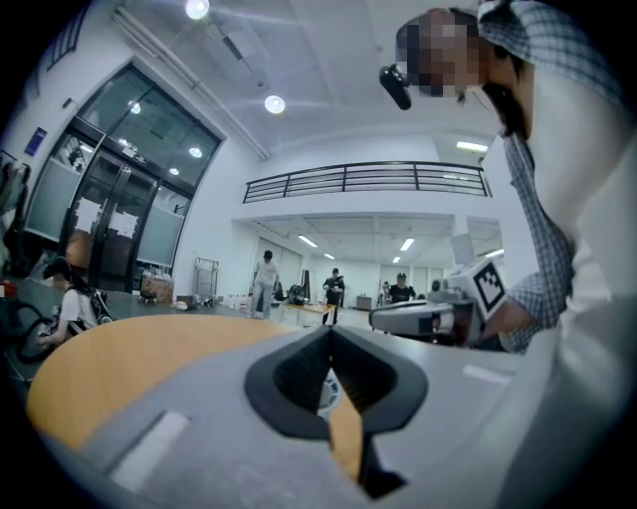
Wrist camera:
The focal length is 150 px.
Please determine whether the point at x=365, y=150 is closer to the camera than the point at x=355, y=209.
No.
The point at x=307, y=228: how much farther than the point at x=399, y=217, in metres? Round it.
1.6
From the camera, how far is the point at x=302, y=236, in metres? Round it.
4.1
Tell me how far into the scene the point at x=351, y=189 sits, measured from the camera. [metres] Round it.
2.6
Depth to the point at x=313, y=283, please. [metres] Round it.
5.6
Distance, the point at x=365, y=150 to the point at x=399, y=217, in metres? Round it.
1.7
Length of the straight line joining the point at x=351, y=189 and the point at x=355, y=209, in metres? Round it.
0.6
